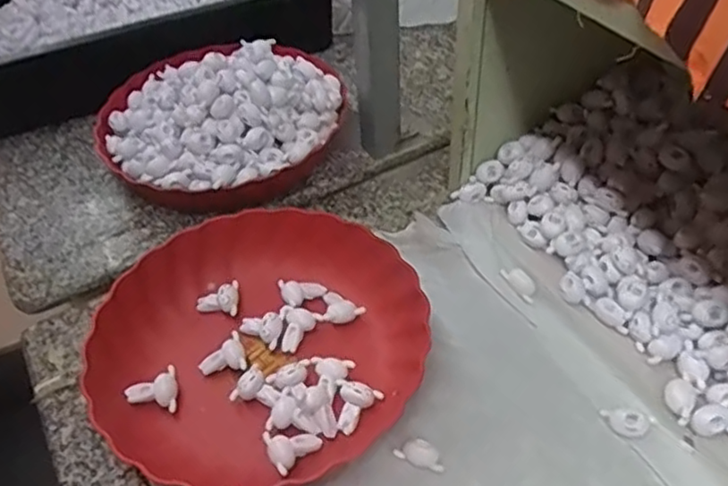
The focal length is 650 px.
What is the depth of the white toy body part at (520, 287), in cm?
51.7
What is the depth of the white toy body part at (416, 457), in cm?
43.7
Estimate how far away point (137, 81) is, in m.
0.60
